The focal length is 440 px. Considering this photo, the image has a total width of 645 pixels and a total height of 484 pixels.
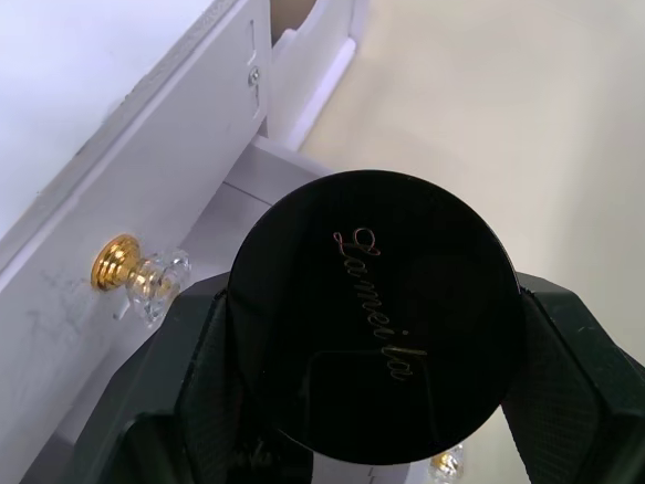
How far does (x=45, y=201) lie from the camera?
0.073 m

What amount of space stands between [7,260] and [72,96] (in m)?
0.033

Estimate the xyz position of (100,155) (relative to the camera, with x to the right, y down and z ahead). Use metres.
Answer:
(-0.042, -0.016, 0.080)

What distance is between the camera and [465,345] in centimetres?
7.4

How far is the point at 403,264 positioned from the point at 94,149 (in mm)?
59

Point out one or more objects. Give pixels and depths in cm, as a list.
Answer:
- round black compact (377, 313): 7.5 cm

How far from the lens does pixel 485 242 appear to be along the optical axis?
76 mm

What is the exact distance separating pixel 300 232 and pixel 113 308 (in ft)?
0.180

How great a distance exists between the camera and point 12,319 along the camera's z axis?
2.92 inches

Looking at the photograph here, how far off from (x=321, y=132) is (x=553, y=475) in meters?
0.195

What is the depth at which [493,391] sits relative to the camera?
0.074 metres

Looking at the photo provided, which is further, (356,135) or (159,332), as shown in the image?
(356,135)

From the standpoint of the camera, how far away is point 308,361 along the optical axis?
7.4 cm

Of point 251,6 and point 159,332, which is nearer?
point 159,332

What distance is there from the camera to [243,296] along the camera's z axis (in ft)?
0.242

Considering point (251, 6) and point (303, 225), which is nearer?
point (303, 225)

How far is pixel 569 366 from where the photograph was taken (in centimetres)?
6.1

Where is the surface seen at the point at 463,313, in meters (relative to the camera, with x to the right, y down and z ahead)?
(0.024, 0.012, 0.075)
